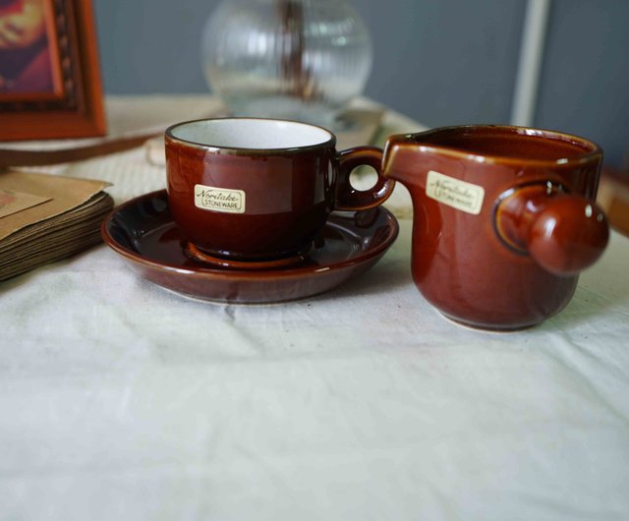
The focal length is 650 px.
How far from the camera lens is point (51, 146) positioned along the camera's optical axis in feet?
2.36

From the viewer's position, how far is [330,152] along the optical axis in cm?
40

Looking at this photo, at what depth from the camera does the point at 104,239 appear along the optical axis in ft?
1.32

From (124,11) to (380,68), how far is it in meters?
0.57

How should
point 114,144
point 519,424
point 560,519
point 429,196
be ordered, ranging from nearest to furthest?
point 560,519
point 519,424
point 429,196
point 114,144

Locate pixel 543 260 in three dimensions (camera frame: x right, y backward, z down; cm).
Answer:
(10, -29, 0)

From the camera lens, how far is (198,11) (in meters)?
1.37

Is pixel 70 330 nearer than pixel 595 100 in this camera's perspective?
Yes

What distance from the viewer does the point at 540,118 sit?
5.25 feet

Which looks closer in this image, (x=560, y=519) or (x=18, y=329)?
(x=560, y=519)

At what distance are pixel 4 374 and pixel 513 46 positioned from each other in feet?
4.81

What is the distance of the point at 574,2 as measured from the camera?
1478 millimetres

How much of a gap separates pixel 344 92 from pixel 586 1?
0.98 m

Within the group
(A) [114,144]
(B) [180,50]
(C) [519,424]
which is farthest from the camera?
(B) [180,50]

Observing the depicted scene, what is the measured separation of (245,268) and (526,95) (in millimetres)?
1331

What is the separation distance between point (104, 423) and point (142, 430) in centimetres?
2

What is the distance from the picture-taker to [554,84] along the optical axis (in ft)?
5.15

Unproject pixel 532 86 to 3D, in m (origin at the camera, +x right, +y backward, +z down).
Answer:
(0.52, -1.53, -0.41)

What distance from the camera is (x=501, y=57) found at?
1528 millimetres

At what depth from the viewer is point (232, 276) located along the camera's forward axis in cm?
35

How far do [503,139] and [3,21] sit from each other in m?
0.57

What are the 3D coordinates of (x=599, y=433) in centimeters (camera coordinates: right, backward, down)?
(13, -29, 8)
